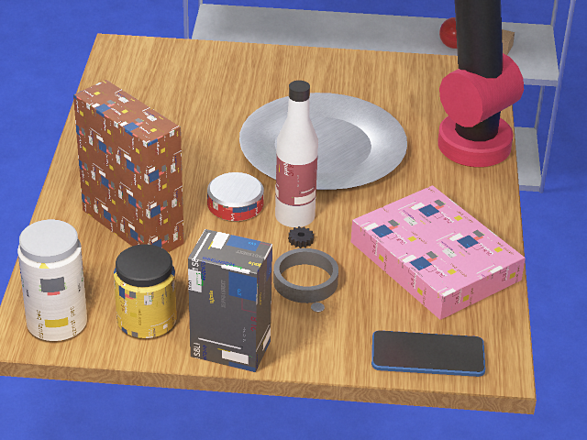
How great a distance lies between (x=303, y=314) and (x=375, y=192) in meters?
0.30

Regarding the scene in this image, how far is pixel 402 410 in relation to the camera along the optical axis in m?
3.01

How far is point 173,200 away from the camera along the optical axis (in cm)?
202.8

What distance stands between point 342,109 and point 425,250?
1.374 feet

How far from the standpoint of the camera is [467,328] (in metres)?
1.97

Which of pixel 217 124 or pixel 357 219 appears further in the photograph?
pixel 217 124

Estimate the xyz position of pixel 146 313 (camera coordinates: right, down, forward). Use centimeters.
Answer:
(-19.5, 12.4, 189.7)

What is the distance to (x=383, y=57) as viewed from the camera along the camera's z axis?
2514 millimetres

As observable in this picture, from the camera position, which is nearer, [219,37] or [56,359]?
[56,359]

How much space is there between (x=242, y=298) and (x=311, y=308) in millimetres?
197

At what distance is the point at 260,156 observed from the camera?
7.383ft

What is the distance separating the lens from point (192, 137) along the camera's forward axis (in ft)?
7.56

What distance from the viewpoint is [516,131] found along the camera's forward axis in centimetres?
380.7

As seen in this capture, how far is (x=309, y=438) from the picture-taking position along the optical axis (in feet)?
9.65

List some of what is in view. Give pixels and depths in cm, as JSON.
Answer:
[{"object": "bottle", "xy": [296, 161], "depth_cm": 205.6}, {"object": "box", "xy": [229, 300], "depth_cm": 182.2}]

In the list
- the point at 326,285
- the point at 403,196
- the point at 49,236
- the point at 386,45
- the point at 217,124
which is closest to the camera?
the point at 49,236

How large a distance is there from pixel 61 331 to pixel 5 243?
1.55 meters

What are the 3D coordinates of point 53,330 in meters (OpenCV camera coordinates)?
(-0.320, 0.147, 1.904)
